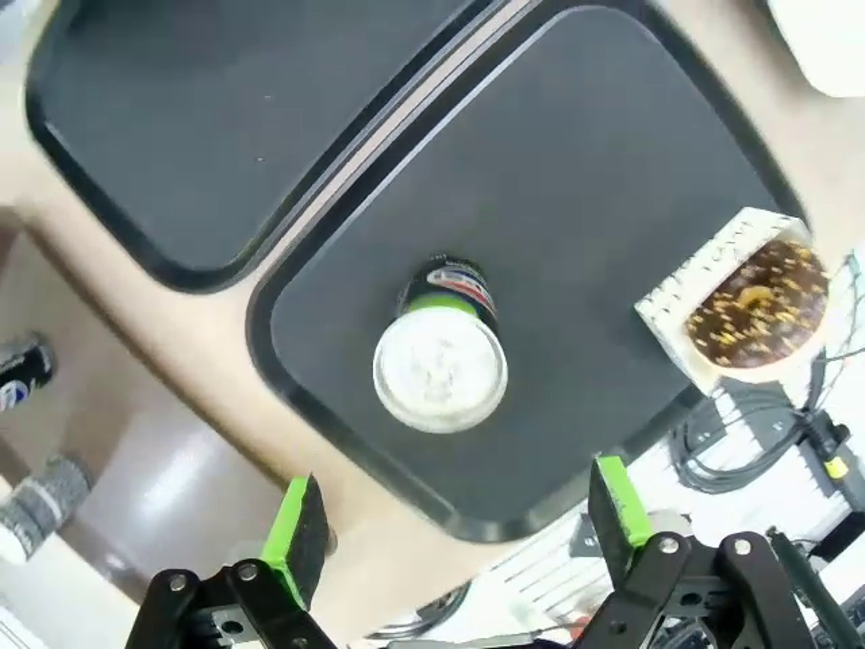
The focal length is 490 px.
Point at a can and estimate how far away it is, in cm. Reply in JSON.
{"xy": [439, 364], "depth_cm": 18.8}
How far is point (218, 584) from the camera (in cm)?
9.5
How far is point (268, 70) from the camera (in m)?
0.251
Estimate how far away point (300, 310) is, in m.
0.301
